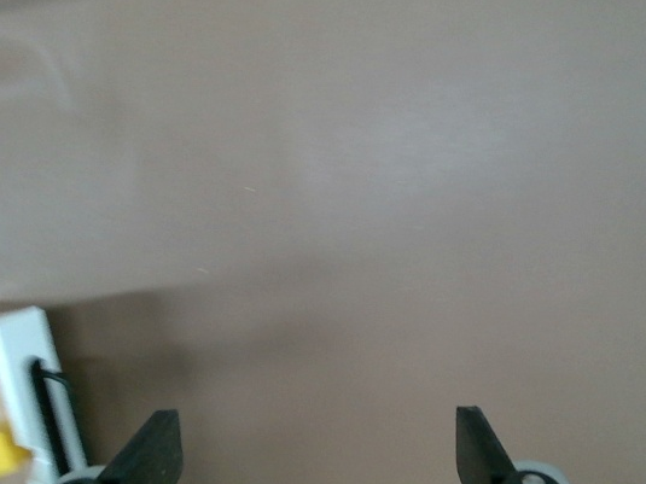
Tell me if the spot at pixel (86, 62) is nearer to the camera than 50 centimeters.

no

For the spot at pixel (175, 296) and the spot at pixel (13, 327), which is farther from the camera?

I'd go with the spot at pixel (175, 296).

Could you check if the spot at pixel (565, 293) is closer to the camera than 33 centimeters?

no

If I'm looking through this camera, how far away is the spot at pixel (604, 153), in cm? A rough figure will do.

Around 63 centimeters.

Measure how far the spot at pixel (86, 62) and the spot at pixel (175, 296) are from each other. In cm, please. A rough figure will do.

35 centimeters

